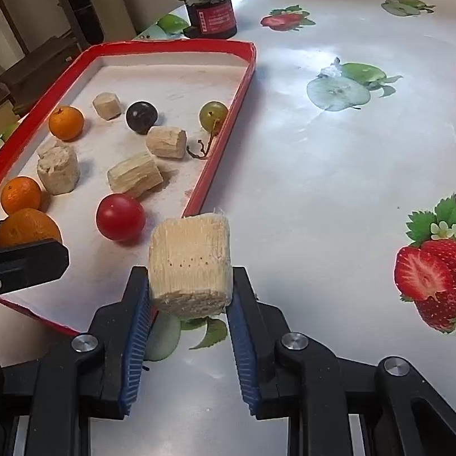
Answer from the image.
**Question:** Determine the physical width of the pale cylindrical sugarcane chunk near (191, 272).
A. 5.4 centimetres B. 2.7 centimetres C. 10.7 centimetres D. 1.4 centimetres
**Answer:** B. 2.7 centimetres

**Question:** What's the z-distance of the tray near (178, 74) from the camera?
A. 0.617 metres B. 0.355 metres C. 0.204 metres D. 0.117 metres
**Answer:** B. 0.355 metres

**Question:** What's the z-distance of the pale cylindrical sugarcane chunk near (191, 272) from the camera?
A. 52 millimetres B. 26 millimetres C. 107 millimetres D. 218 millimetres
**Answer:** C. 107 millimetres

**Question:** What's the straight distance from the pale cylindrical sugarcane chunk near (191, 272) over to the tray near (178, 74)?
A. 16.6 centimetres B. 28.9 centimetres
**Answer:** B. 28.9 centimetres

